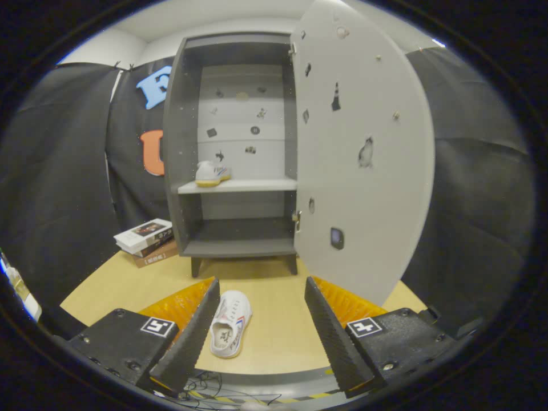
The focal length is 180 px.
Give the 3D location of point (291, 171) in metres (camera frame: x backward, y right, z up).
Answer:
(-0.635, 0.064, 0.136)

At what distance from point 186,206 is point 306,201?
37.6cm

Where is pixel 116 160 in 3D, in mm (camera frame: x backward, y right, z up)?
(-769, -942, 319)

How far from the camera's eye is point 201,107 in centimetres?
61.8

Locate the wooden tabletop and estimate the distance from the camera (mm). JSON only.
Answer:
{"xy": [283, 331], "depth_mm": 335}

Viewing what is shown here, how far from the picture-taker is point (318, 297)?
0.111 m

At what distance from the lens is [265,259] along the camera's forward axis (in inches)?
27.07

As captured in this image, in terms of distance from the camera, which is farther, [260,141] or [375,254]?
[260,141]

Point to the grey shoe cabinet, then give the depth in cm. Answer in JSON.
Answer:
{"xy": [237, 148], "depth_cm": 69.3}

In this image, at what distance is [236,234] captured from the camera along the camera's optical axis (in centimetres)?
61.6

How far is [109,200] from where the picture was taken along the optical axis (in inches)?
30.31

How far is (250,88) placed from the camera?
630mm

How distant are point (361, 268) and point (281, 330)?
276mm

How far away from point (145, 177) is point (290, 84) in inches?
36.12

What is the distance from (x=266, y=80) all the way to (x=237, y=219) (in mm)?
727

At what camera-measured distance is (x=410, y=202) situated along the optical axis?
0.153 metres

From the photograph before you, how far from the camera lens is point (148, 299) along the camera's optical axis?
0.383 metres

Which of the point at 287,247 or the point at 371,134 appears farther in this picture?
the point at 287,247

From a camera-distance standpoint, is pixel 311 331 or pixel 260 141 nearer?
pixel 311 331
